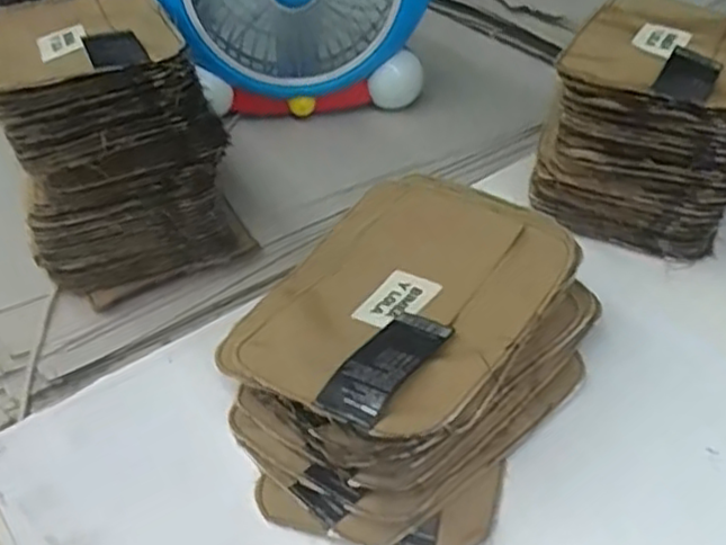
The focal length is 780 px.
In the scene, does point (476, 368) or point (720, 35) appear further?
point (720, 35)

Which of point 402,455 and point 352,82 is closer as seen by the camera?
point 402,455

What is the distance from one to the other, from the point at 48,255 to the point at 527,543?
1.170ft

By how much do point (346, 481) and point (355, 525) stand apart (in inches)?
0.87

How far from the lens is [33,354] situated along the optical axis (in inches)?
20.25

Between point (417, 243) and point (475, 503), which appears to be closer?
point (475, 503)

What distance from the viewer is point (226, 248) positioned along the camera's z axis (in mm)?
582

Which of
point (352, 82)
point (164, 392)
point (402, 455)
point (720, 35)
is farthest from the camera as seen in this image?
point (352, 82)

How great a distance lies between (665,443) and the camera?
452 mm

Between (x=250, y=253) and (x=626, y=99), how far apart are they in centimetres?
28.5

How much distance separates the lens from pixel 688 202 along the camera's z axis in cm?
53.3

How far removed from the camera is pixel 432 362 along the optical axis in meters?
0.422

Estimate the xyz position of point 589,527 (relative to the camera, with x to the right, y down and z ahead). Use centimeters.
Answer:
(11.9, 13.4, 41.4)

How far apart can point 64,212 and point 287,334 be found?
191mm

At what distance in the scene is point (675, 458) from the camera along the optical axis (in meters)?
0.445

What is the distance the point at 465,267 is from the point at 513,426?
0.322ft

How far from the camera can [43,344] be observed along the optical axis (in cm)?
51.8

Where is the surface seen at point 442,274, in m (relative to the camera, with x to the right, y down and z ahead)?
(0.049, 0.001, 0.479)

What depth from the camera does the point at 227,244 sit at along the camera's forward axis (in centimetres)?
58.3

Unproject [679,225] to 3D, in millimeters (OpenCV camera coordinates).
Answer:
(220, -33, 547)

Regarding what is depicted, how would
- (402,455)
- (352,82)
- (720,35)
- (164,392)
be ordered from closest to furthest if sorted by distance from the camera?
(402,455), (164,392), (720,35), (352,82)

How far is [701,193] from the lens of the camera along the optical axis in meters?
0.526

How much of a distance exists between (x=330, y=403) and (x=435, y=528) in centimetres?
9.0
